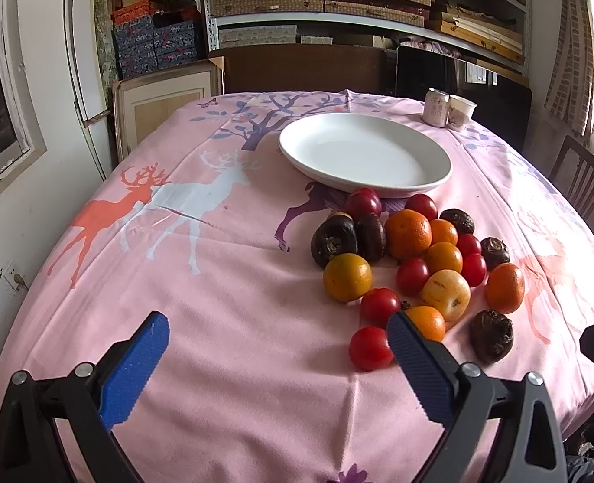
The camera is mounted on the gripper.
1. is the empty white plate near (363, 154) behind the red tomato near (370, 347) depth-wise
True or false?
True
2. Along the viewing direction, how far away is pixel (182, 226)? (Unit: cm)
26.9
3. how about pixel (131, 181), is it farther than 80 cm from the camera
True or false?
False
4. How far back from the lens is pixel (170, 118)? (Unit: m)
0.560
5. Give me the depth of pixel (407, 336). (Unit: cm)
9.5
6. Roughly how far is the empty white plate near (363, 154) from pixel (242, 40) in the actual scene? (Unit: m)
1.176
